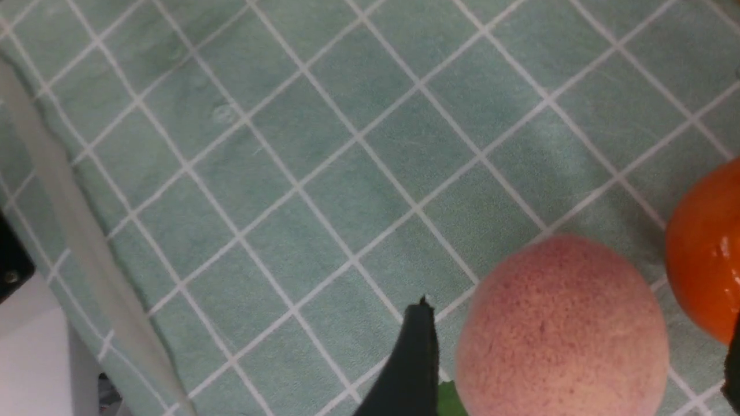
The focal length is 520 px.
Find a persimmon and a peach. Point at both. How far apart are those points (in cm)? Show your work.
Persimmon: at (705, 253), depth ≈ 19.2 cm
Peach: at (563, 329), depth ≈ 17.9 cm
Gap across the image ≈ 6.1 cm
Depth gap = 19.2 - 17.9 = 1.3 cm
Distance = sqrt(gap across the image^2 + depth gap^2) = sqrt(6.1^2 + 1.3^2) = 6.2 cm
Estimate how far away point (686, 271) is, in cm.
20.1
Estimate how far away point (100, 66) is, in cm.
31.1
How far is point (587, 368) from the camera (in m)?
0.175
